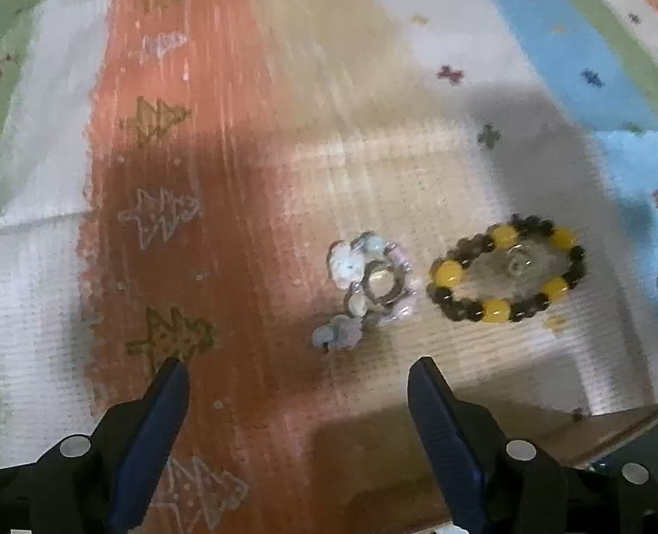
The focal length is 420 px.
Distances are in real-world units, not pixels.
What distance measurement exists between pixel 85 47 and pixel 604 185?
1.223ft

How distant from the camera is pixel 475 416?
0.088 metres

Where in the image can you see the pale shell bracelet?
[368, 284]

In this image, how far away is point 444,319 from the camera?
0.196 m

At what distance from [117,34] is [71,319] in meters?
0.209

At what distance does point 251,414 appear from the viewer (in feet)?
0.555

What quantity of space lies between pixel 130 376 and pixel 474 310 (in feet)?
0.533

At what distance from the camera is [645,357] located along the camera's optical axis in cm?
19.3

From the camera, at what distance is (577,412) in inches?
7.29

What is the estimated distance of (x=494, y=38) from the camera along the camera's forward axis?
0.896 ft

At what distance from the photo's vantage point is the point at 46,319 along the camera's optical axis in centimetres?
17.2

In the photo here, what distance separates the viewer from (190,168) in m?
0.211

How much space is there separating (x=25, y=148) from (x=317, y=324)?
210mm

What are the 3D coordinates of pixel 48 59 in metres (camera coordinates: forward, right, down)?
(0.235, -0.205, -0.155)

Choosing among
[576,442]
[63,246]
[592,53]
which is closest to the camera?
[576,442]

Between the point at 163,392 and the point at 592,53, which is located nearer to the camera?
the point at 163,392

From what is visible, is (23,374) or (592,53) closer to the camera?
(23,374)

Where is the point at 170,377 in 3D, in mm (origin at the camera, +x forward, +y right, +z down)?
(102, -41, 29)

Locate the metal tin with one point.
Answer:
(653, 433)
